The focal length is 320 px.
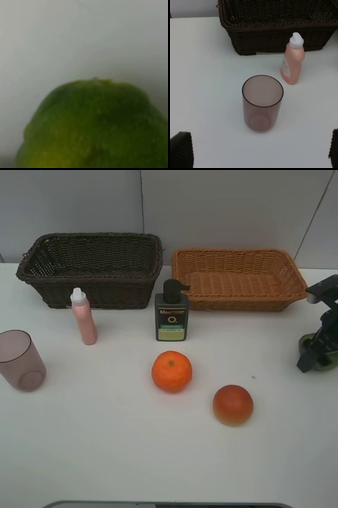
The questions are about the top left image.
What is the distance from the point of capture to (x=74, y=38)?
0.121 metres

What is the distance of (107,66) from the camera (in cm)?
12.2

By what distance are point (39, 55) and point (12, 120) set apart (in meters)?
0.028

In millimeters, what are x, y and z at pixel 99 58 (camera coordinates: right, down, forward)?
(6, -10, 122)

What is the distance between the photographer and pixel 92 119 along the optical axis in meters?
0.085

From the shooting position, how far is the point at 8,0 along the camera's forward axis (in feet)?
0.389

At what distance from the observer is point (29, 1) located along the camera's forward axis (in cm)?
11.9

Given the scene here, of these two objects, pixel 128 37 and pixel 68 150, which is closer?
pixel 68 150

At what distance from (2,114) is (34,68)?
0.074 ft

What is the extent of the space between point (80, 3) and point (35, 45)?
2.3 centimetres

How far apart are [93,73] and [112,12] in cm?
2.4

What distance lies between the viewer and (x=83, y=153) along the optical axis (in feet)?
0.261

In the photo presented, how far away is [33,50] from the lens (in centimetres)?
12.1

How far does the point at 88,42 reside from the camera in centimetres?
12.1

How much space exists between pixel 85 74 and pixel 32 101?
0.076 feet

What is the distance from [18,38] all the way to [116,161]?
6.5cm

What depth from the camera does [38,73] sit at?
4.83 inches

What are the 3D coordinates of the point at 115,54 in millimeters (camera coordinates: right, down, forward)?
(12, -11, 121)

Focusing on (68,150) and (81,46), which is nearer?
(68,150)

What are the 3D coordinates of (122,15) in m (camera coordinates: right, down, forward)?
(0.014, -0.025, 0.119)

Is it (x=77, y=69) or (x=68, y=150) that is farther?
(x=77, y=69)
